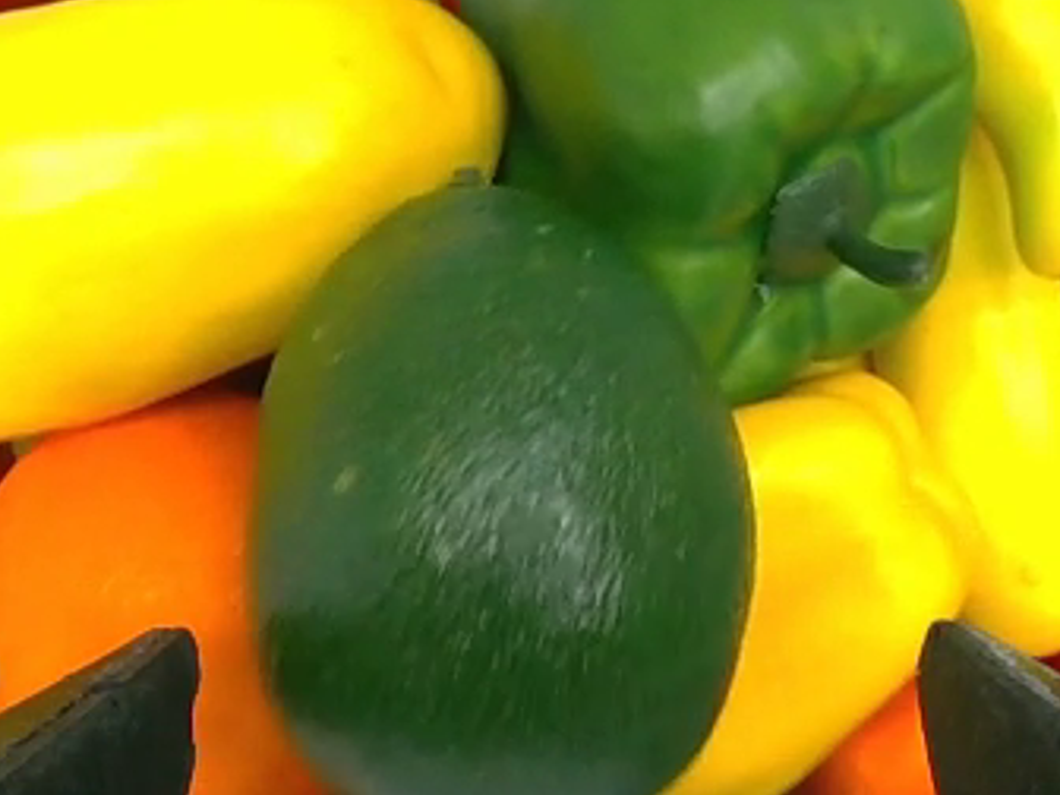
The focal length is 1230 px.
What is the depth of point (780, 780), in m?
0.21
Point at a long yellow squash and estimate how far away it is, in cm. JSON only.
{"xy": [61, 206], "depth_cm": 15.7}
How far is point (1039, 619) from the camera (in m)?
0.24
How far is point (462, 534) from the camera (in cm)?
13.8
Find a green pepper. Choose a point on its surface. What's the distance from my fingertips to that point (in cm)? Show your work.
Where the fingertips would meet: pixel (560, 639), depth ≈ 14.9 cm
Green pepper: pixel (736, 96), depth ≈ 16.7 cm
Forward = object depth - fingertip depth = 16.7 - 14.9 = 1.8 cm
Right of the fingertips ≈ 2.4 cm
Down from the fingertips ≈ -7.1 cm
Total distance = √(forward² + right² + down²) = √(1.8² + 2.4² + (-7.1)²) = 7.7 cm
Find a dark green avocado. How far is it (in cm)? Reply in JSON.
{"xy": [500, 537], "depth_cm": 13.8}
